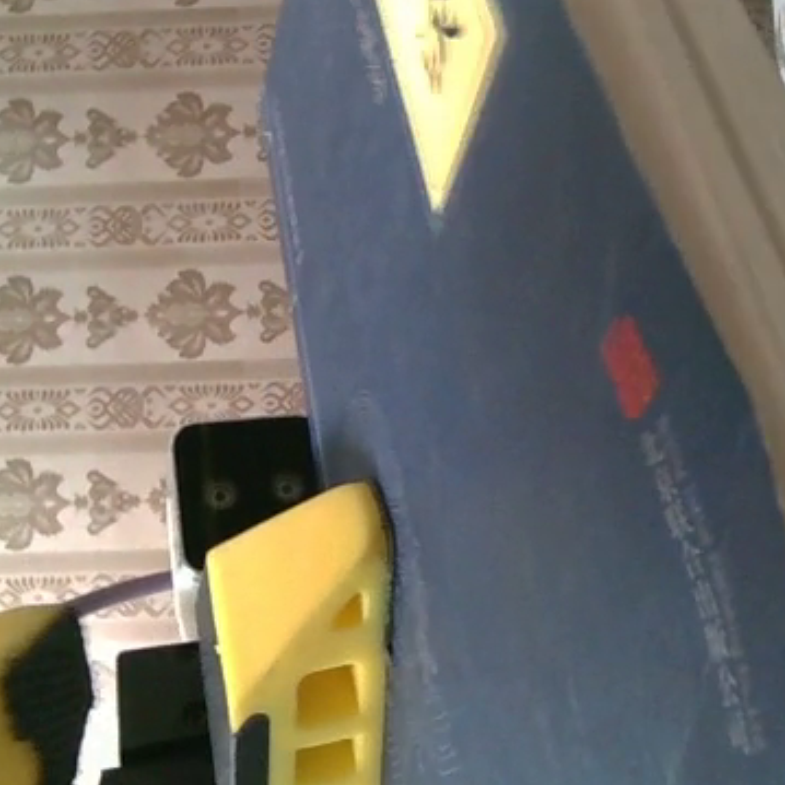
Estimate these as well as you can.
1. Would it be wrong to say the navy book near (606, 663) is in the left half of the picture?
yes
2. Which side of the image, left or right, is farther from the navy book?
left
